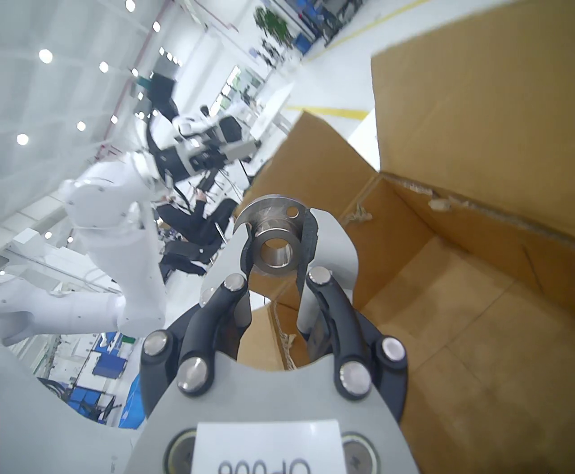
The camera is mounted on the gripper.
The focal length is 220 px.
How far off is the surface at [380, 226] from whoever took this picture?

Around 28.2 centimetres.

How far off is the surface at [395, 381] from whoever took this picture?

Around 6.1 centimetres.

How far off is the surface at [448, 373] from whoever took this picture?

Around 23.3 centimetres.

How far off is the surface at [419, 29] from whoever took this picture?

Around 173.4 centimetres.

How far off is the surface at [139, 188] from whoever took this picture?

Around 32.0 centimetres.

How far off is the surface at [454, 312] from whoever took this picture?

Around 25.5 centimetres.

